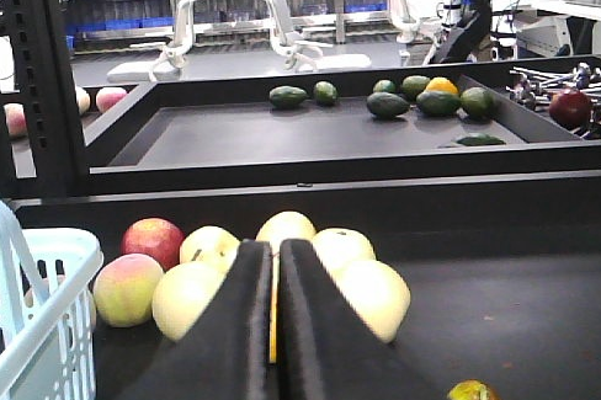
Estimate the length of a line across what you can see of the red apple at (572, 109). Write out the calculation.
Real size ≈ 7.6 cm
Edges: (556, 93), (585, 122)
Size in pixels = √((585 − 556)² + (122 − 93)²) = 41 px
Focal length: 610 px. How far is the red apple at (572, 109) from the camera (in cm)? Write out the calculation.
Distance from the camera = focal length × real size ÷ size in pixels = 610 × 7.6 ÷ 41 = 113.1 cm
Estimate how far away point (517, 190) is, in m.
0.802
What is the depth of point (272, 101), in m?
1.519
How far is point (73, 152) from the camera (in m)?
0.890
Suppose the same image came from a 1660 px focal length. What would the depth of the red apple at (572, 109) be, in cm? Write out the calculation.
Distance from the camera = focal length × real size ÷ size in pixels = 1660 × 7.6 ÷ 41 = 307.7 cm
